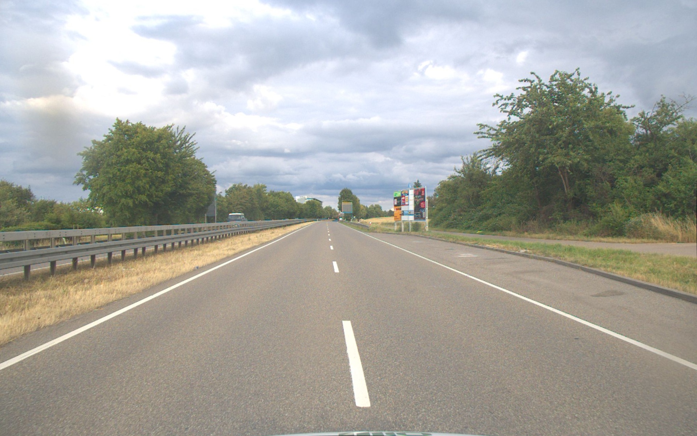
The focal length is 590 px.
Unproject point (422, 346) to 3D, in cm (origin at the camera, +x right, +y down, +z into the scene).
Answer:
(81, 150, 701)

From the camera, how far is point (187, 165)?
68619 mm

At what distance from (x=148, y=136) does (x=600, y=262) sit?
165 feet

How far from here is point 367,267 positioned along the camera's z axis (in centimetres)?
1814

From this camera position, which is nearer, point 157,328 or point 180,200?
point 157,328

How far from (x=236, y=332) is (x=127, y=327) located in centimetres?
160

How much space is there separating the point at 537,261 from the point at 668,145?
1490 cm

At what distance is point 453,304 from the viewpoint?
10.3 m

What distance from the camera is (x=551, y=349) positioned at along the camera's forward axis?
675 centimetres

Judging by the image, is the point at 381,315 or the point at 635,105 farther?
the point at 635,105

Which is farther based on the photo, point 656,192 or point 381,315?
point 656,192

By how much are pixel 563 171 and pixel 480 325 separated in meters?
33.7

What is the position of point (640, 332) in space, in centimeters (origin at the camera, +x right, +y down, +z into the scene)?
(379, 150, 777)

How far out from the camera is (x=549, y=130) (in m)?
37.2

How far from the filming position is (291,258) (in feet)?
70.9

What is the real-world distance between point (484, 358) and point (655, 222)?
21.7 metres

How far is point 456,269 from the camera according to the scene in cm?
1755

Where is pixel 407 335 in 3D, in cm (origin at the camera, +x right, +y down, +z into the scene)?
(69, 150, 759)

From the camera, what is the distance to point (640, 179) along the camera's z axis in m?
29.9

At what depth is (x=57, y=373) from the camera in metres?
5.72

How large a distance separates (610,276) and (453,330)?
8.21 m

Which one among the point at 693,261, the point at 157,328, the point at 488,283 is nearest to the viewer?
the point at 157,328

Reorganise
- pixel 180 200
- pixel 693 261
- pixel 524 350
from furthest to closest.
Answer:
pixel 180 200, pixel 693 261, pixel 524 350
